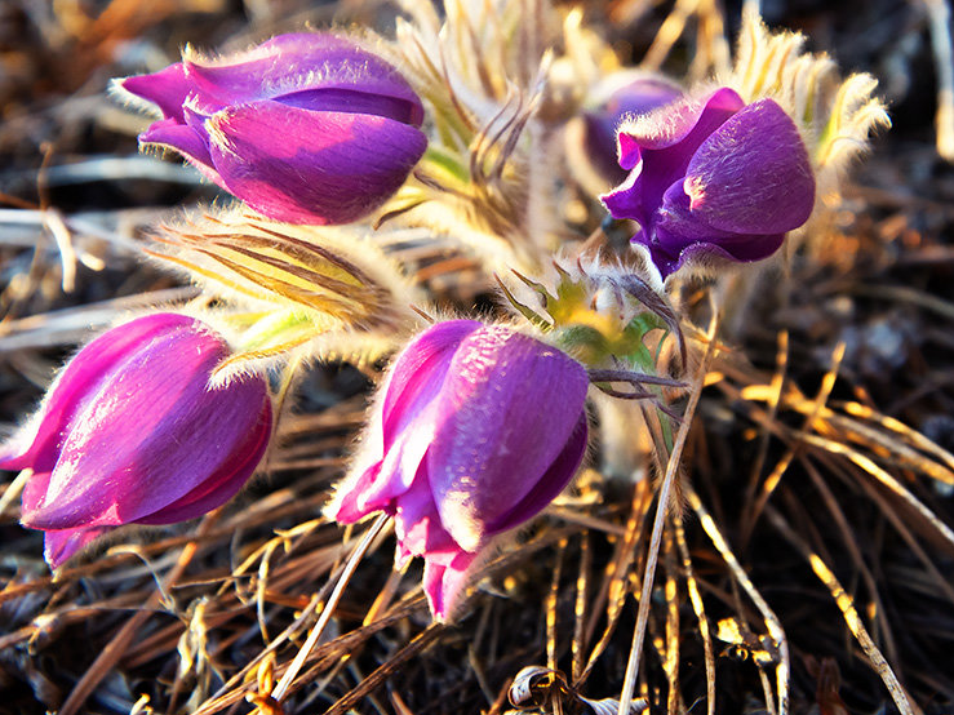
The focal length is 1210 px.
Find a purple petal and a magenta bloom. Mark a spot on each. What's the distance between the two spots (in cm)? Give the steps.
Purple petal: pixel (150, 434), depth ≈ 14.9 cm
Magenta bloom: pixel (292, 124), depth ≈ 14.9 cm
Offset in the image plane ≈ 4.2 cm
Depth offset = 14.9 − 14.9 = 0.0 cm
Total distance = √(offset in the image plane² + depth offset²) = √(4.2² + 0.0²) = 4.2 cm
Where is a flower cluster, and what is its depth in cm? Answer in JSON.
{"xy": [359, 292], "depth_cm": 16.4}
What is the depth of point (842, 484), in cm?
19.8
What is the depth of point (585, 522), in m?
0.185
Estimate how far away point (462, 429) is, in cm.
13.4
